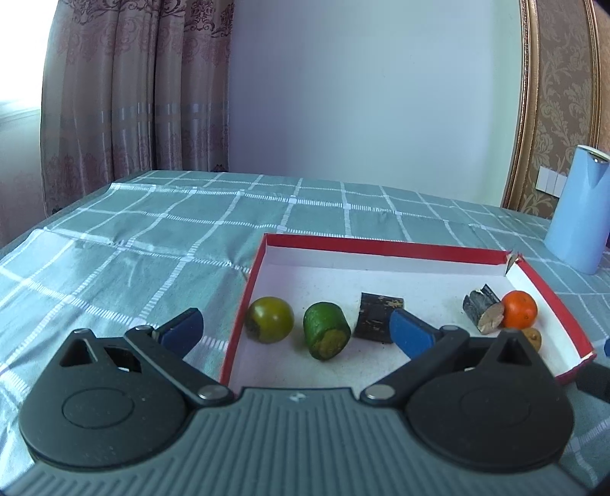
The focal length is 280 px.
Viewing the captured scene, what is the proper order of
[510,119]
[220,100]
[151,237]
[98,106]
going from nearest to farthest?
[151,237] → [98,106] → [510,119] → [220,100]

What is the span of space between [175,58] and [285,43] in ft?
1.571

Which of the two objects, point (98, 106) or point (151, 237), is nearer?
point (151, 237)

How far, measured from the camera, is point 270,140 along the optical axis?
3.954 feet

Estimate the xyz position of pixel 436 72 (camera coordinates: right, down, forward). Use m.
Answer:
(0.527, -0.647, 0.849)

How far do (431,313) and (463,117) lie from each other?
0.977 m

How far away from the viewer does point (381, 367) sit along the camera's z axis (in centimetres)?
18.6

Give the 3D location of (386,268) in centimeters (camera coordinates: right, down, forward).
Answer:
(9.7, 2.9, 29.9)

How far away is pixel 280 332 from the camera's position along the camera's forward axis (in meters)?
0.193

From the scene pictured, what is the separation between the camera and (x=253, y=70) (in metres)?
1.087

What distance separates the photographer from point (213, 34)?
98.0cm

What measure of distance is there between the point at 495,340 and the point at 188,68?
125.5cm

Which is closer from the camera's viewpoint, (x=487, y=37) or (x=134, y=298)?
(x=134, y=298)

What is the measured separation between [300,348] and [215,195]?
1.171ft

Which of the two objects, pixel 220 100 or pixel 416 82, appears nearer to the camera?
pixel 416 82

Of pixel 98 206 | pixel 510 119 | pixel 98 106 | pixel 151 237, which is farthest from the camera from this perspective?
pixel 510 119

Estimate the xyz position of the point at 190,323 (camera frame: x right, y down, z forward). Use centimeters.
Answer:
(-4.8, 3.6, 11.7)

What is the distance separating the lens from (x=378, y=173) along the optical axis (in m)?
1.100

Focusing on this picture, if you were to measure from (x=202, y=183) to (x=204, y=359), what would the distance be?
43.9cm

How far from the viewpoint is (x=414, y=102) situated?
0.932 metres

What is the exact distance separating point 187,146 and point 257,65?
1.553ft

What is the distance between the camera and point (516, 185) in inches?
31.24

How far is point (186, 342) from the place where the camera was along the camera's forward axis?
0.112 m
